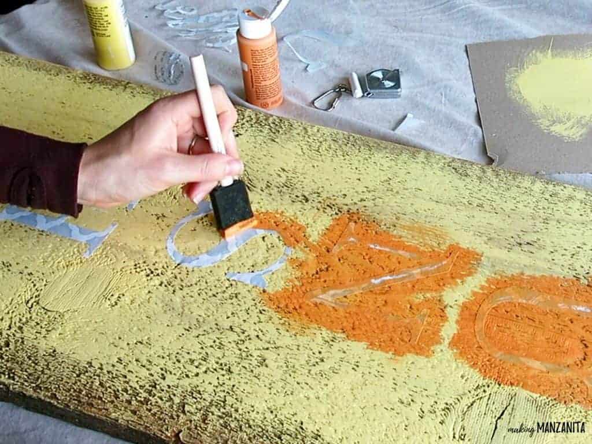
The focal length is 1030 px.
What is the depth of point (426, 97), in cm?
104.5
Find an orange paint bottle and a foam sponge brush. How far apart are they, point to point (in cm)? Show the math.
Orange paint bottle: at (260, 56), depth ≈ 99.1 cm
Foam sponge brush: at (228, 187), depth ≈ 85.8 cm
Difference in the image plane ≈ 13.2 cm
Depth difference = 99.1 - 85.8 = 13.3 cm
Total distance = sqrt(difference in the image plane^2 + depth difference^2) = sqrt(13.2^2 + 13.3^2) = 18.7 cm
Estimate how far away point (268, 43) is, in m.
0.98
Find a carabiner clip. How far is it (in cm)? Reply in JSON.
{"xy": [328, 93], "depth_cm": 105.4}
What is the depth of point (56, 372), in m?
0.80
